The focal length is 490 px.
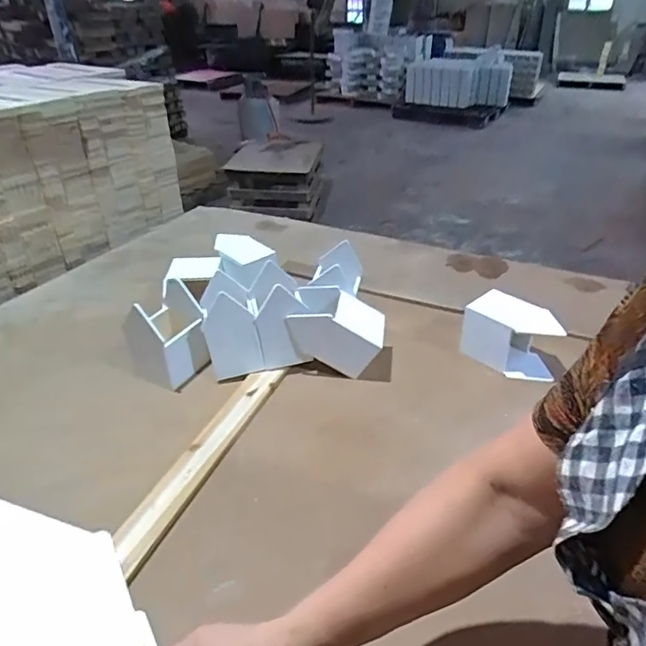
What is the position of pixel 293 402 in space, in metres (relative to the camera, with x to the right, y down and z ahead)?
(-0.045, 0.125, 0.764)

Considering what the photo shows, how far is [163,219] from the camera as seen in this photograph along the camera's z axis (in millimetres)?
1387

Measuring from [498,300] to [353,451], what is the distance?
0.350m

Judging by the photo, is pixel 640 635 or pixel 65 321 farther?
pixel 65 321

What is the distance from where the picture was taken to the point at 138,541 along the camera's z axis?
0.565 meters

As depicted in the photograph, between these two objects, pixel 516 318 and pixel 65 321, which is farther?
pixel 65 321

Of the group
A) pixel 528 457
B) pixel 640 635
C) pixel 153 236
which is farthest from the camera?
pixel 153 236

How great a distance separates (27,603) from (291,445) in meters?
0.462

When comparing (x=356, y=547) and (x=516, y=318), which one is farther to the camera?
(x=516, y=318)

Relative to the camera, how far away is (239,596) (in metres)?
0.529

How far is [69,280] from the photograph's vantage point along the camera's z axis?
1083 millimetres

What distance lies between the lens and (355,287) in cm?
92.0

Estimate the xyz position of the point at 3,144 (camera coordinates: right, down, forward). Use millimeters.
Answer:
(-605, -338, 924)

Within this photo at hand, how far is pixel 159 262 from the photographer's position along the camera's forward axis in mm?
1136

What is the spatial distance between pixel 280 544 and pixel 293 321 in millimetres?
310

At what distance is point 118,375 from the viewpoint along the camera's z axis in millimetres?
798

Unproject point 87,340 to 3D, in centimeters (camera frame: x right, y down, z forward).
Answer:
(-43.7, 3.2, 90.4)

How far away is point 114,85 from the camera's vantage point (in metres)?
1.141

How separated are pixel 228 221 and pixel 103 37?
62.72 inches

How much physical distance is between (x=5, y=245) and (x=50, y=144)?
0.750ft

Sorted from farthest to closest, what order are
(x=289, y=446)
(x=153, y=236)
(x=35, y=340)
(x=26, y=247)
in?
(x=153, y=236)
(x=26, y=247)
(x=35, y=340)
(x=289, y=446)

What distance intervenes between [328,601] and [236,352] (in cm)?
46.0

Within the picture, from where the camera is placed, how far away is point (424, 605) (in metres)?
0.365
